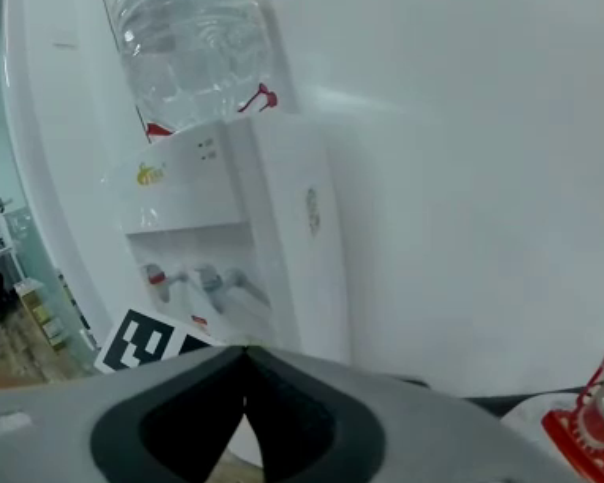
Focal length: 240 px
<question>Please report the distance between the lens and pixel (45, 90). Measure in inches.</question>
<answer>15.3 inches.</answer>
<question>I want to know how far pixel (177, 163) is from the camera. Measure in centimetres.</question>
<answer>21.7 centimetres.</answer>
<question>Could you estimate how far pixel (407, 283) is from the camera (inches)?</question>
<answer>19.5 inches.</answer>
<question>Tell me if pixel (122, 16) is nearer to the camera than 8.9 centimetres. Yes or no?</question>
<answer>No.</answer>
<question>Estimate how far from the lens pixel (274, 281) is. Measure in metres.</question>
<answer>0.244 metres.</answer>
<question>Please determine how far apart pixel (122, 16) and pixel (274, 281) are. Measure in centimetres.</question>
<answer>42.8 centimetres.</answer>
